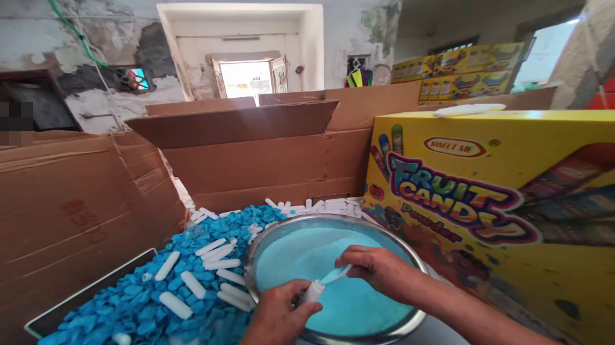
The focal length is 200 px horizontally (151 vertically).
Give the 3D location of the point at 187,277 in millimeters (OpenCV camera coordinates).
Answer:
(-284, 330, 437)

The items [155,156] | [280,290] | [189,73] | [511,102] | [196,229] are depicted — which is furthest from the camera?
[189,73]

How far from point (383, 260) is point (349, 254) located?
1.77 inches

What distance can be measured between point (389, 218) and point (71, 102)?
13.290ft

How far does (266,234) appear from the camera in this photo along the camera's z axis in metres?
0.542

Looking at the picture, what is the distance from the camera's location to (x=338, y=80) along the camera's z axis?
9.945 ft

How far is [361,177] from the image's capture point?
80.7 cm

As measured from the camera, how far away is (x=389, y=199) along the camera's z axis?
64.6 centimetres

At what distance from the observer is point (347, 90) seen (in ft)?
1.846

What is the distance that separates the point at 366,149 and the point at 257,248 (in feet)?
1.729

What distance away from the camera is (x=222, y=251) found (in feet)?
1.691

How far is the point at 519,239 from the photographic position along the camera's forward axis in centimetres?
38.3

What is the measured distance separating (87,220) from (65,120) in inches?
181.98

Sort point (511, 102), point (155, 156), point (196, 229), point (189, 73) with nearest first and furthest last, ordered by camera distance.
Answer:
point (155, 156) → point (196, 229) → point (511, 102) → point (189, 73)

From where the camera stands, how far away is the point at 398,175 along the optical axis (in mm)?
586

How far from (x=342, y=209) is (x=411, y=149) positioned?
15.73 inches

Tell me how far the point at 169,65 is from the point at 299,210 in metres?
3.048

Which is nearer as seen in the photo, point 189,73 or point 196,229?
point 196,229

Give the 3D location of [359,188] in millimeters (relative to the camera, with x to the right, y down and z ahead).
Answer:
(199, 85, 848)

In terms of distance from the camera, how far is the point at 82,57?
5.905 feet

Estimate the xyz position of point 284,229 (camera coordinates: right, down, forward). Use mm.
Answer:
(-74, 228, 605)

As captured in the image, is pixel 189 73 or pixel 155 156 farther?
pixel 189 73

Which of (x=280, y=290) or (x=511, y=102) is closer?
(x=280, y=290)
